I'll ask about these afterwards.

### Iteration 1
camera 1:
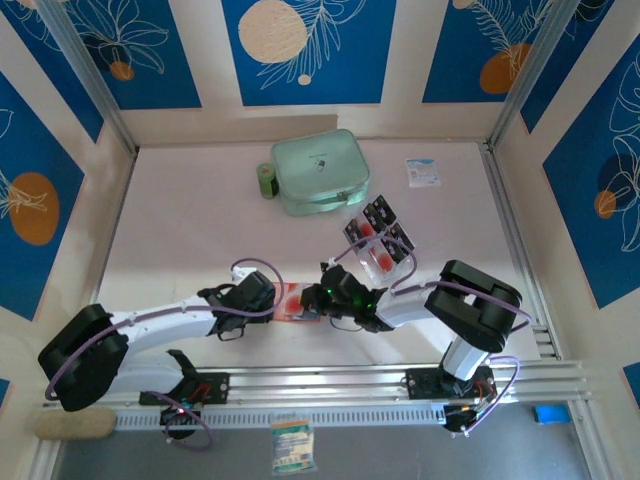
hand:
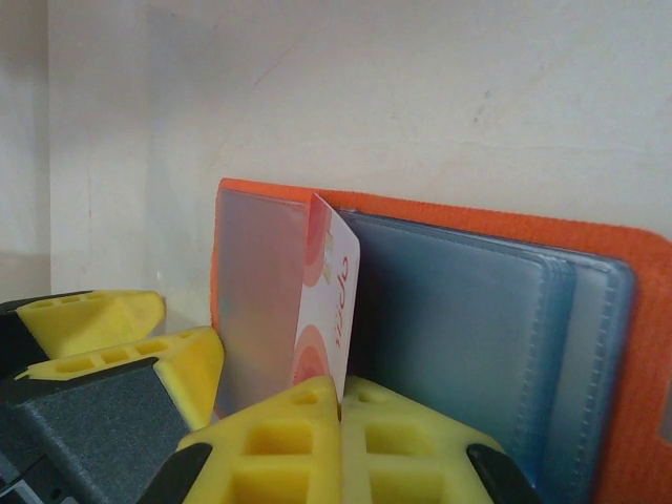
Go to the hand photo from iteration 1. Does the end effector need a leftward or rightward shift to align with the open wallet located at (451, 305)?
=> Right.
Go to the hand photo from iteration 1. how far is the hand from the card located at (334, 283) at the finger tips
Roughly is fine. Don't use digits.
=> Twenty-seven millimetres.

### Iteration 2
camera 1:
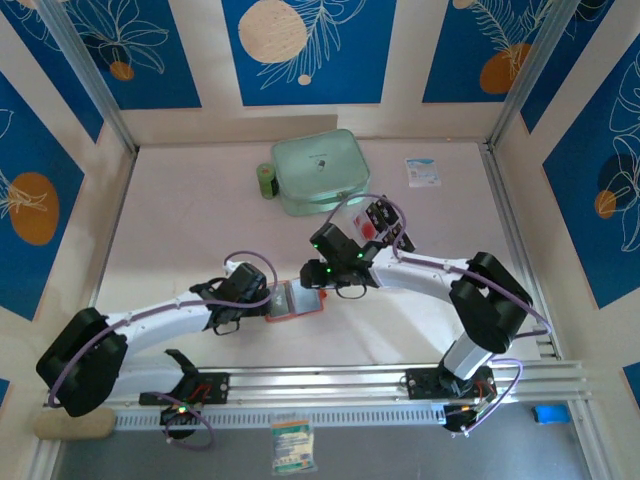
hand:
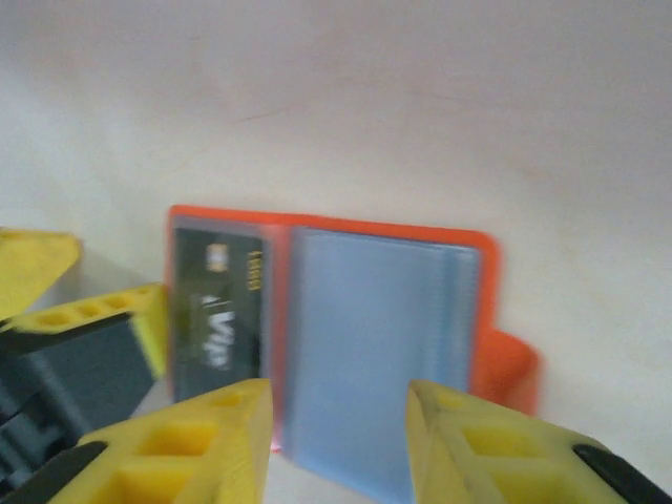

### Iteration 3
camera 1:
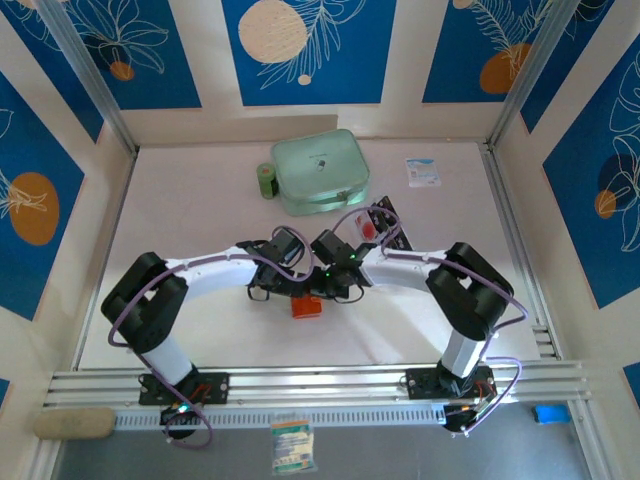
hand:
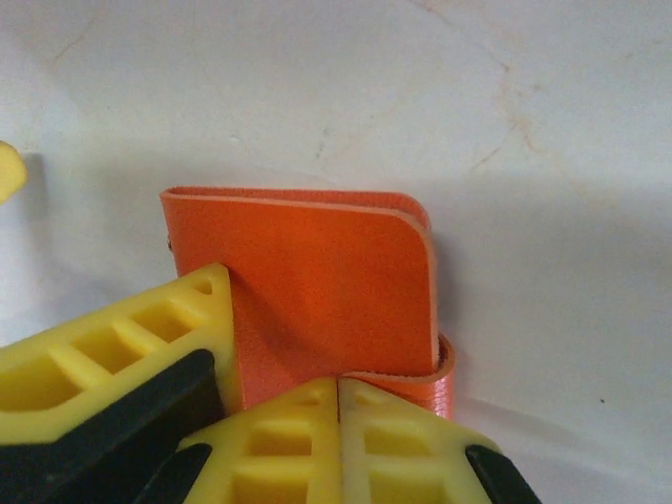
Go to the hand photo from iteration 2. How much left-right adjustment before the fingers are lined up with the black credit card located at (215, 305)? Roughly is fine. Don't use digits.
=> Fifty-two millimetres to the left.
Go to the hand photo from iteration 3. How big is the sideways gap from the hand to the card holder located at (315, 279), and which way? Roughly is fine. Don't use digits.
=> Five millimetres to the left.
